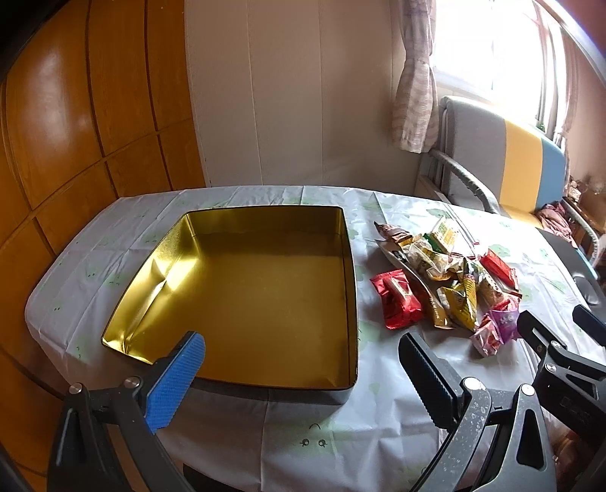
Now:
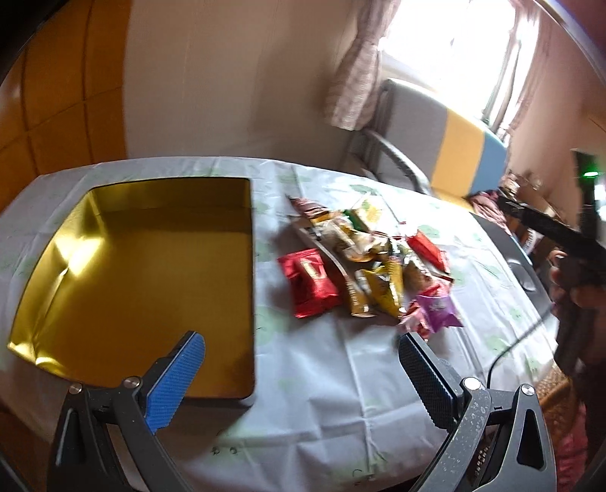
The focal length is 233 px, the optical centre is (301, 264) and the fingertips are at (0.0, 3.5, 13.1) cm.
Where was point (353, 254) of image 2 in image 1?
[435, 274]
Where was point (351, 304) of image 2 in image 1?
[434, 318]
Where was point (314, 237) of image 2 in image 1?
[400, 259]
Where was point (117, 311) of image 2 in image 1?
[216, 320]
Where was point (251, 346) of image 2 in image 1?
[348, 353]
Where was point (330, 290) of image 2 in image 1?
[416, 305]
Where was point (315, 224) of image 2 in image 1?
[401, 248]
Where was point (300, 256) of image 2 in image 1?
[389, 276]
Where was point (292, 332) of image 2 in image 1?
[382, 342]
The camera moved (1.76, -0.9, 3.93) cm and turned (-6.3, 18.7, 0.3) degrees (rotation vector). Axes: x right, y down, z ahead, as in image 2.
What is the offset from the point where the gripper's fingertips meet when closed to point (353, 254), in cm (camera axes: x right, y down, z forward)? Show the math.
Same point in image 1: (435, 274)
Lens distortion: too large to triangulate
Depth ≈ 27.6 cm
Right of the camera ≈ 6.3 cm
Down from the camera ≈ -1.1 cm
Offset = (right, down, depth) - fingertips = (6.3, -1.1, 27.6) - (0.0, 3.5, 13.1) = (6.3, -4.6, 14.5) cm
Between the fingers? no
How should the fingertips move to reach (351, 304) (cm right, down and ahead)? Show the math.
Same point in image 1: (434, 318)
Lens distortion: too large to triangulate
Depth ≈ 23.6 cm
Right of the camera ≈ 5.2 cm
Down from the camera ≈ 4.2 cm
Offset = (right, down, depth) - fingertips = (5.2, 4.2, 23.6) - (0.0, 3.5, 13.1) = (5.2, 0.7, 10.5) cm
Between the fingers? no
